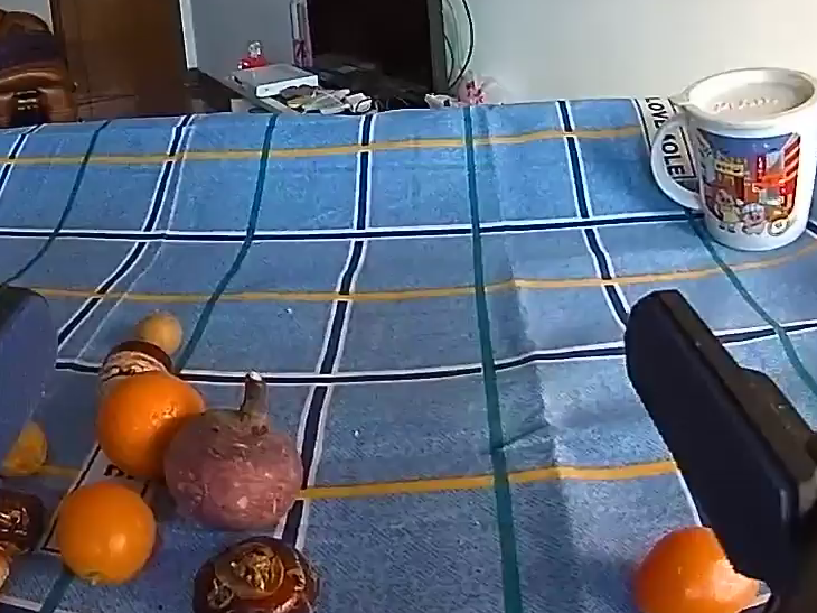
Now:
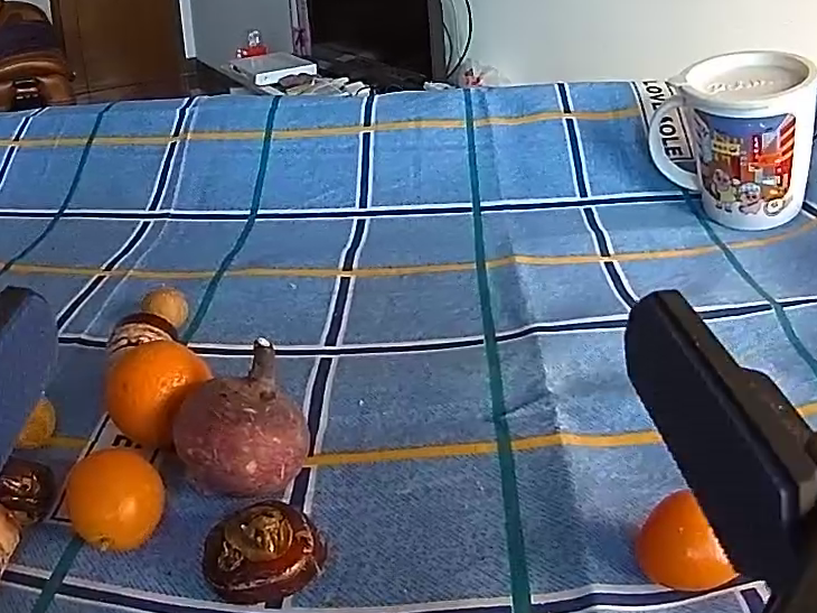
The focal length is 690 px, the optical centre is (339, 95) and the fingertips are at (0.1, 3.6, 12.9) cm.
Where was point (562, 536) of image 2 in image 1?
[558, 573]
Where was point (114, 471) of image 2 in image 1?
[105, 503]
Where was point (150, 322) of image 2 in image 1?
[143, 350]
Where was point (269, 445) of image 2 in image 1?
[260, 480]
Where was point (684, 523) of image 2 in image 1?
[683, 562]
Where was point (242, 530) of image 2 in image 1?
[232, 568]
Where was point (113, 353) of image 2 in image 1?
[105, 382]
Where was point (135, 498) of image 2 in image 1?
[126, 531]
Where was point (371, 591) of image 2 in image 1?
out of view
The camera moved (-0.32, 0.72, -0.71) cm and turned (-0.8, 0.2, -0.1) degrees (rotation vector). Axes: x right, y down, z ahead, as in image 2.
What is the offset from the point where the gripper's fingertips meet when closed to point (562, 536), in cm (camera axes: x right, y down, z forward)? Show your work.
Same point in image 1: (558, 573)
Lens distortion: too large to triangulate
Depth by eye ≈ 18.7 cm
Right of the camera ≈ 7.4 cm
Down from the camera ≈ 14.7 cm
From the fingertips = (right, down, depth) - fingertips = (7.4, 14.7, 18.7) - (0.1, 3.6, 12.9) = (7.3, 11.1, 5.8) cm
Between the fingers? no
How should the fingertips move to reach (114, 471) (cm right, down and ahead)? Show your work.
Same point in image 1: (105, 503)
Lens distortion: too large to triangulate
Depth by eye ≈ 20.5 cm
Right of the camera ≈ -7.8 cm
Down from the camera ≈ 13.1 cm
From the fingertips = (right, down, depth) - fingertips = (-7.8, 13.1, 20.5) - (0.1, 3.6, 12.9) = (-7.9, 9.5, 7.6) cm
Between the fingers? no
